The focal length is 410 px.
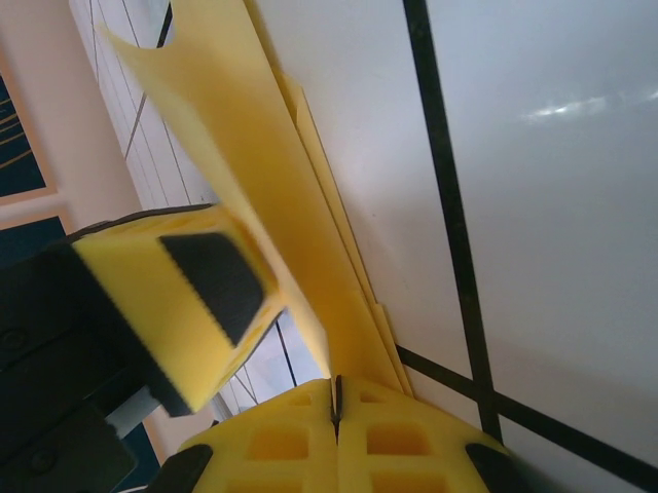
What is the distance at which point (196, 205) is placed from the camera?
0.382 ft

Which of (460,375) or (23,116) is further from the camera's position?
(23,116)

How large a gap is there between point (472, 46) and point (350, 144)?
29 millimetres

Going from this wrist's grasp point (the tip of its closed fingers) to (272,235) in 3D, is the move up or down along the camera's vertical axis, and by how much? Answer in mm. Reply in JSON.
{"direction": "up", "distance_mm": 38}

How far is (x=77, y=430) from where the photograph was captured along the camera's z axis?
0.356 feet

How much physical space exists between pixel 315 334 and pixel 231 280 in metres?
0.03

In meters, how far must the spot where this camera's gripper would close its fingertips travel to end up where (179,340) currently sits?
0.04

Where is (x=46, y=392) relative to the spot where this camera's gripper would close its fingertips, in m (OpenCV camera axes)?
(-0.076, 0.003, 0.013)

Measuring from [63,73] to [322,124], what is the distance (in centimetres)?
64.7

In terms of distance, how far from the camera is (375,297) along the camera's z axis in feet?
0.26

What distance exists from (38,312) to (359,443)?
97 mm

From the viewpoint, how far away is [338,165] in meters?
0.08

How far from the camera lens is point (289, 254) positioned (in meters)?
0.09

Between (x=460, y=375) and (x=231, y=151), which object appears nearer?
(x=460, y=375)

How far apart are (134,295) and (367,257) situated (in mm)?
57

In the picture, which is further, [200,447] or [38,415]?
[38,415]

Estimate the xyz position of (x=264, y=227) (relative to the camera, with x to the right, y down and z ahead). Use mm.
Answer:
(-14, -5, 86)

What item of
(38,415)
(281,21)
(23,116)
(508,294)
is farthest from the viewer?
(23,116)

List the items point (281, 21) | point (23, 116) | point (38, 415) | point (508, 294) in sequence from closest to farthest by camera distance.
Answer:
1. point (508, 294)
2. point (281, 21)
3. point (38, 415)
4. point (23, 116)

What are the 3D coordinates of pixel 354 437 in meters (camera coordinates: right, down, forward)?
(0.004, 0.030, 0.065)

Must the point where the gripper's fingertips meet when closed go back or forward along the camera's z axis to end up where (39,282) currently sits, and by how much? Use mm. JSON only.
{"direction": "forward", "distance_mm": 20}

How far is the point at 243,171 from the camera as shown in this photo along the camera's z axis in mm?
89

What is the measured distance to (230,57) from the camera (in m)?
0.09

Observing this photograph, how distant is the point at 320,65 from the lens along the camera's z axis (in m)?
0.07

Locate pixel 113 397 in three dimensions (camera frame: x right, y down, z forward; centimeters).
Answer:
(-6.5, 4.5, 12.2)

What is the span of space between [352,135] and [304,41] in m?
0.02

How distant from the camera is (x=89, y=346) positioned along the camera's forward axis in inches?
4.63
